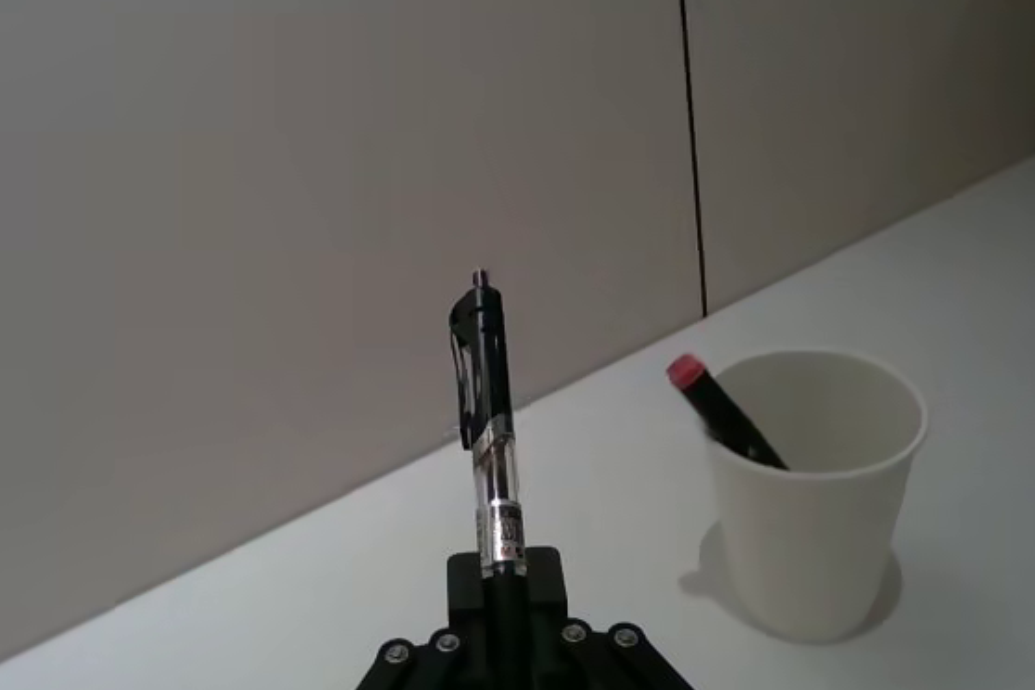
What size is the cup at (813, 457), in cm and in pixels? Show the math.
Physical span ≈ 13.0 cm
Edge pixels: (789, 637), (828, 351)
Apparent span = √((828 - 789)² + (637 - 351)²) = 289 px
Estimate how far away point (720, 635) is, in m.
0.342
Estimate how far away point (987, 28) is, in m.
0.621
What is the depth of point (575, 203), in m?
0.491
